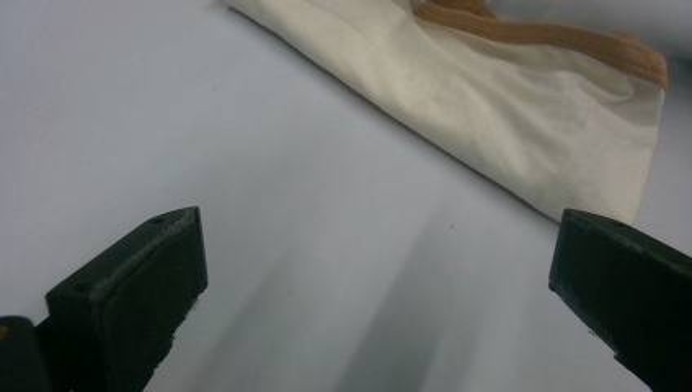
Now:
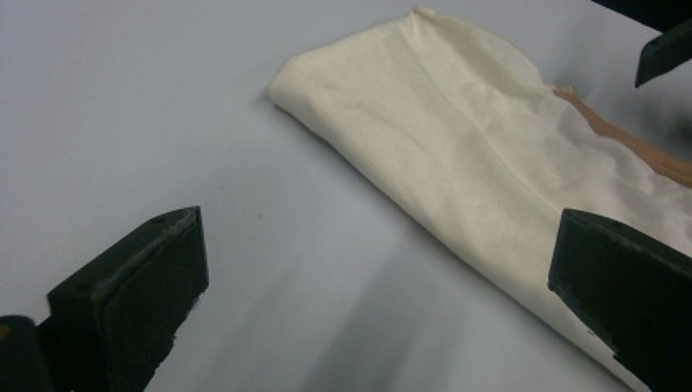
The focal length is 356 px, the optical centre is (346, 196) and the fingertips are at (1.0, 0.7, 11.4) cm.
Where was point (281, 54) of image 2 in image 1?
out of view
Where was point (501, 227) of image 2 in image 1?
[427, 88]
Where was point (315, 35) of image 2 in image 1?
out of view
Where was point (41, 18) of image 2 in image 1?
out of view
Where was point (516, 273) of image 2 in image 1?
[436, 119]
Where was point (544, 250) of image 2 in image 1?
[462, 101]
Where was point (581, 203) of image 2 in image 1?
[492, 69]
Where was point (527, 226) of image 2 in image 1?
[449, 83]
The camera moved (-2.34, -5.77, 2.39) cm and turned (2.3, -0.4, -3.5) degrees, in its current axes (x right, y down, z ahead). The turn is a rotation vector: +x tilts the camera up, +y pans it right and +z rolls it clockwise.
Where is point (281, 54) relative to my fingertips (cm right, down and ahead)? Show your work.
Same point in image 1: out of view, so can't triangulate
Depth ≈ 20.9 cm
Right of the camera = (x − centre x) × depth / focal length = (281 − 346) × 20.9 / 356 = -3.8 cm
Down from the camera = (y − centre y) × depth / focal length = (54 − 196) × 20.9 / 356 = -8.3 cm
From the fingertips = (right, down, depth) − fingertips = (-3.8, -8.3, 20.9) − (1.0, 0.7, 11.4) = (-4.8, -9.0, 9.5) cm
Between the fingers? no
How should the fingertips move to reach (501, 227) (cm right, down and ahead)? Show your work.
Same point in image 1: (427, 88)
Lens distortion: small
Corrected for the turn = (427, 88) rotated by (-2.3, 0.4, 3.5) degrees = (435, 108)
Parallax in y = 108 − 227 = -119 px
Pixels from centre = 108 − 196 = -88 px
Depth = (focal length × move down − pixels from centre × move ahead) / parallax = (356 × (-5.77) − (-88) × 2.39) / (-119) = (-2054.12 − (-210.32)) / (-119) = -1843.8 / (-119) = 15.5 cm
Right of the camera = (x − centre x) × depth / focal length = (501 − 346) × 15.5 / 356 = 6.7 cm
Down from the camera = (y − centre y) × depth / focal length = (227 − 196) × 15.5 / 356 = 1.3 cm
From the fingertips = (right, down, depth) − fingertips = (6.7, 1.3, 15.5) − (1.0, 0.7, 11.4) = (5.7, 0.6, 4.1) cm
Between the fingers? no
